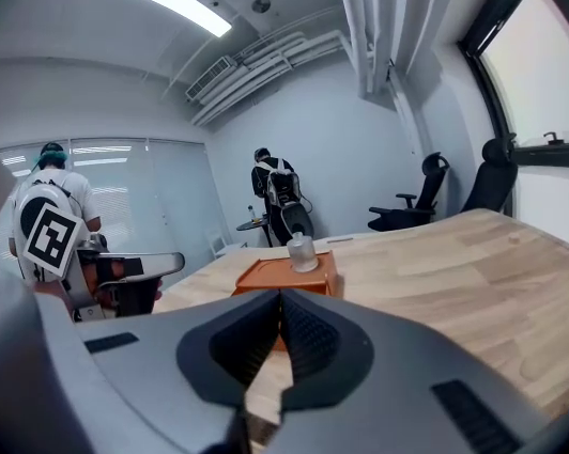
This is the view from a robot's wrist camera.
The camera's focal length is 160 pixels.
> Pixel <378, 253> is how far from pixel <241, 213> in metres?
roughly 2.53 m
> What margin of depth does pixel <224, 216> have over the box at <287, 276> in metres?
roughly 2.44 m
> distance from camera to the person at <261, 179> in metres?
roughly 1.64 m
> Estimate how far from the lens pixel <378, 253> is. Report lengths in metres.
roughly 0.50 m
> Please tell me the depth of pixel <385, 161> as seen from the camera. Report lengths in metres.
roughly 1.73 m
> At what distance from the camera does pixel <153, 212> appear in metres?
roughly 1.79 m
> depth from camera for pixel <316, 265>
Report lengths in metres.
roughly 0.41 m
